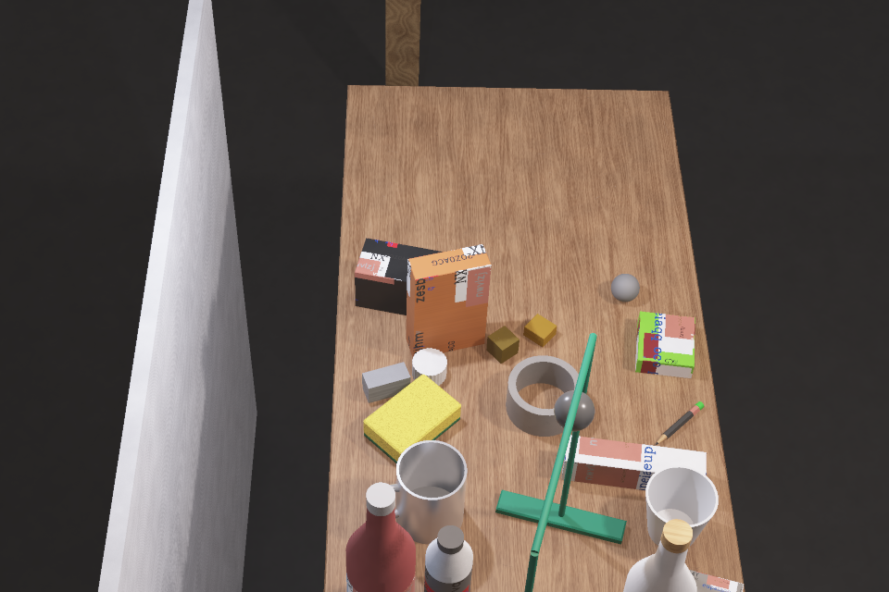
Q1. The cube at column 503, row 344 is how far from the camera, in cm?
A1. 200 cm

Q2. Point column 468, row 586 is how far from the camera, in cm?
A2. 174 cm

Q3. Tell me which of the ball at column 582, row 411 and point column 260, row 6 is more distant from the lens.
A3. point column 260, row 6

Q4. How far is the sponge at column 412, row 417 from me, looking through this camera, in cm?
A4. 191 cm

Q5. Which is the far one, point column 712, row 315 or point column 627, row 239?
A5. point column 712, row 315

